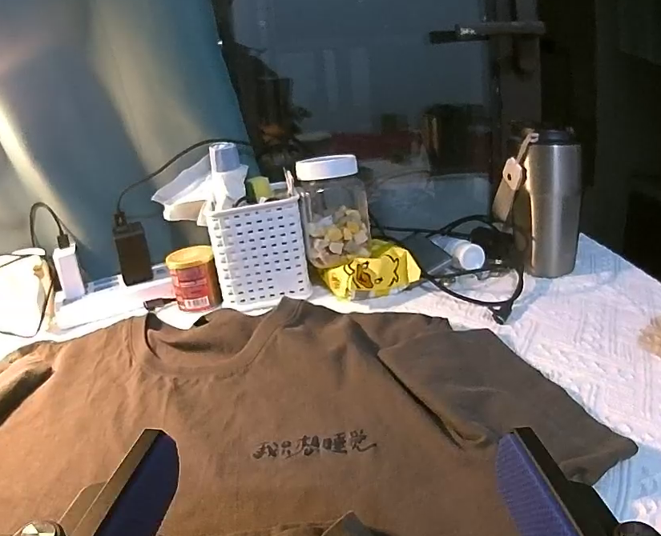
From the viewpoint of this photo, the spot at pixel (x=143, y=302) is 55.4 cm away.
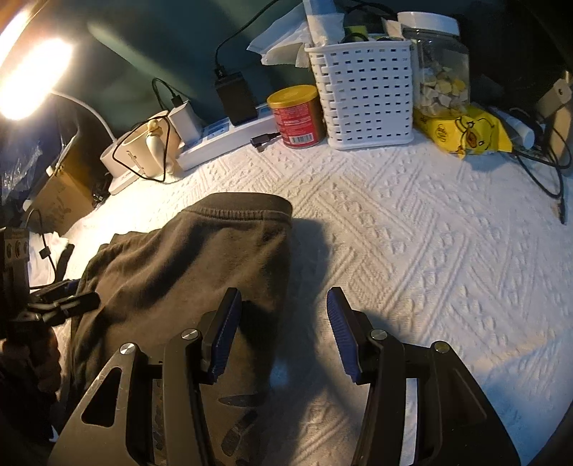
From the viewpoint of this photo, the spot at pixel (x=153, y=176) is 30.9 cm away.
